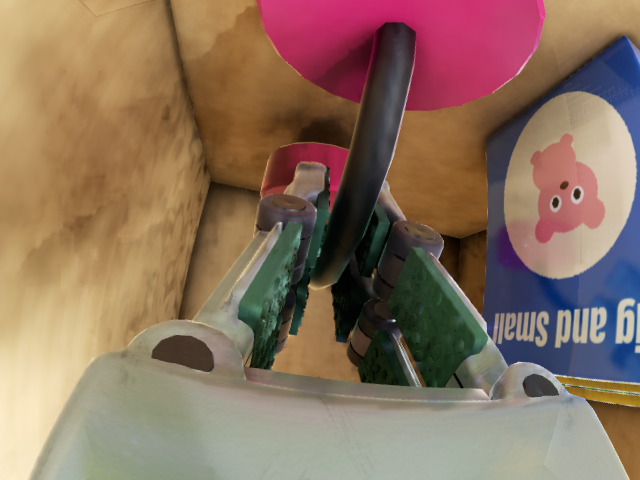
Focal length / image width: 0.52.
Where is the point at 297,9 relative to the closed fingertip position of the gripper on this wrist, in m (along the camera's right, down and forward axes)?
(-0.010, -0.062, -0.056)

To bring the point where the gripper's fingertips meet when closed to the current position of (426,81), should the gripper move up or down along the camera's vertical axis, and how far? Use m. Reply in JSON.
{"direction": "up", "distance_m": 0.051}

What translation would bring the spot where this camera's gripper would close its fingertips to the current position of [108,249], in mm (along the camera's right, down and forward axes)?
(-117, 4, 22)

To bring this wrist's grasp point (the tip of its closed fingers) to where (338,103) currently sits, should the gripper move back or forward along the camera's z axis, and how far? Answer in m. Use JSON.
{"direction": "forward", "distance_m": 0.079}

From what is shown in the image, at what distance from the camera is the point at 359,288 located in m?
0.12

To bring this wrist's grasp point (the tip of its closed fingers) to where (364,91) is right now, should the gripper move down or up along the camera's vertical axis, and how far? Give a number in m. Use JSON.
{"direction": "up", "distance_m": 0.039}

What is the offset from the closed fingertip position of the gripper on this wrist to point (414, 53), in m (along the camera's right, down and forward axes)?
(0.021, -0.050, -0.054)

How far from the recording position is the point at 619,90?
0.315 ft

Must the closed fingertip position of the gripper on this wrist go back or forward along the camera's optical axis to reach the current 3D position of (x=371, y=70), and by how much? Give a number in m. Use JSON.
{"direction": "back", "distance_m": 0.052}

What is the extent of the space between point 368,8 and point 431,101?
42mm

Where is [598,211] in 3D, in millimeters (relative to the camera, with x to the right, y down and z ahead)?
(123, -13, 110)

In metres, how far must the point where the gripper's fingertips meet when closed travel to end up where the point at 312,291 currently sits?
0.27

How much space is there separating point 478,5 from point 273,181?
0.521 ft

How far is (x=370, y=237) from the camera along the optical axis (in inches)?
3.89

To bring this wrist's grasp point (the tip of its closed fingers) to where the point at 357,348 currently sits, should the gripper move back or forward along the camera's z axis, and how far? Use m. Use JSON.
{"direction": "back", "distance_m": 0.023}

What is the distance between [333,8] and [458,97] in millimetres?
51

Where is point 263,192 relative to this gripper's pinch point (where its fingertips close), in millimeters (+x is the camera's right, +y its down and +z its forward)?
(-42, -33, 87)

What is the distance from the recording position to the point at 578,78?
122mm

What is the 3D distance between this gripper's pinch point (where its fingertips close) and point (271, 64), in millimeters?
122

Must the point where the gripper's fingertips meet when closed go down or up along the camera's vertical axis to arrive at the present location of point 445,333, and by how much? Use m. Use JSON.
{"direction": "down", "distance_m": 0.018}
